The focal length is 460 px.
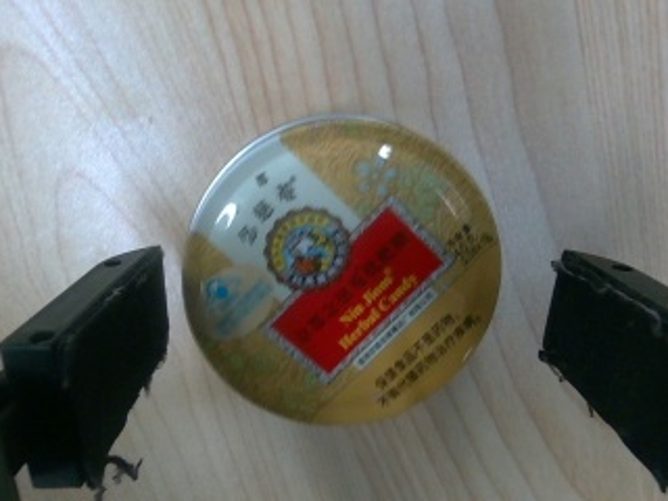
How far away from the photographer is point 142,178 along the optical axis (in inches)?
4.31

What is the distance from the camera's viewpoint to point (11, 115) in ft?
0.334

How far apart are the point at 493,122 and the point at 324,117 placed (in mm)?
43

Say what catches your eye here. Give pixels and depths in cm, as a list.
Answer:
- round gold candy tin [345, 268]: 9.7 cm

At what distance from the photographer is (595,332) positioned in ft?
0.265

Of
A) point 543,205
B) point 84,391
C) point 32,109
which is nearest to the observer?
point 84,391

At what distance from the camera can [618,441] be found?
0.496 feet

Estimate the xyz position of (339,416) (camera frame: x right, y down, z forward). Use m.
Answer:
(0.001, 0.039, 0.107)

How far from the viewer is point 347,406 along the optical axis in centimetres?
10.6

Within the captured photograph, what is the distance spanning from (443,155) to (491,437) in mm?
96

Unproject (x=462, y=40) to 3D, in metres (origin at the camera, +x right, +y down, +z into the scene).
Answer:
(0.031, -0.051, 0.111)

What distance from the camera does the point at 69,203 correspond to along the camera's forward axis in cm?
10.9

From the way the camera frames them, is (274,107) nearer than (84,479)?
No

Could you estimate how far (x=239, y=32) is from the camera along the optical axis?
0.341ft

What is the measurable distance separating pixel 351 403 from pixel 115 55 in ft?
0.320

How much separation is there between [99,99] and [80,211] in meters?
0.028

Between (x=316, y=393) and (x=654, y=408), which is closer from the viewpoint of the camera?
(x=654, y=408)

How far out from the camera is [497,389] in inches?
5.48
